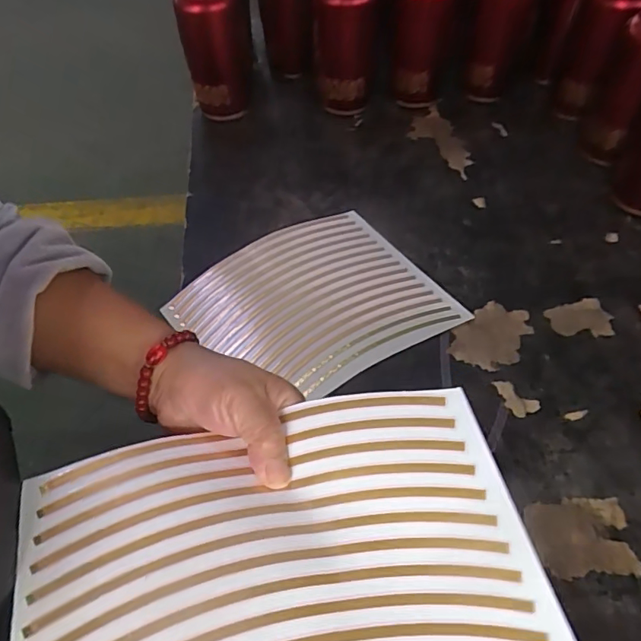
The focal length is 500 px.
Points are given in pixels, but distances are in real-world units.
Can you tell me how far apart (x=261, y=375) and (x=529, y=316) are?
12.26 inches

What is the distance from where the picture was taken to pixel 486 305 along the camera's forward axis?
1.676ft

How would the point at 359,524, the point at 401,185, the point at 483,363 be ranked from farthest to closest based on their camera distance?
the point at 401,185 → the point at 483,363 → the point at 359,524

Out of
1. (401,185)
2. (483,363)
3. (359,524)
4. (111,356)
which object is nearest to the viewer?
(359,524)

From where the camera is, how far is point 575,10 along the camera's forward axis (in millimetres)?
663

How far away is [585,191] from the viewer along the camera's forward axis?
0.632 metres

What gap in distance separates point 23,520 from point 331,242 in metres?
0.410

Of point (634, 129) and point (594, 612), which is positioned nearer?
point (594, 612)

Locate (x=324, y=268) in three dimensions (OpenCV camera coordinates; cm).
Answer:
(0.4, -5.7, 55.3)

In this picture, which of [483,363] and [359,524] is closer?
[359,524]

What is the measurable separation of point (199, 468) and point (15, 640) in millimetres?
111

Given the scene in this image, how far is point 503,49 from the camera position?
674mm

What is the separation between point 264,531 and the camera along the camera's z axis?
27.2cm

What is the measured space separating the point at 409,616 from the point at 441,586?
0.021m

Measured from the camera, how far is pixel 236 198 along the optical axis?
2.060 ft

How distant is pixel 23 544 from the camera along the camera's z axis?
24.6 cm

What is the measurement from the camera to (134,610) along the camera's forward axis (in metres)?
0.238

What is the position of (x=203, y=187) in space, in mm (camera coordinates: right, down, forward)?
(-153, -173, 647)

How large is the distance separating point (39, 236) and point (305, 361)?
0.262 m

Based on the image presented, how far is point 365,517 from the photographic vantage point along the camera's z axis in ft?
0.907

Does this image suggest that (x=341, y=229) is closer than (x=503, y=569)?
No

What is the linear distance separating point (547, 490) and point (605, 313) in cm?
20.2

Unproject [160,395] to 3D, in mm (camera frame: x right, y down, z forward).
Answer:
(-102, 48, 317)
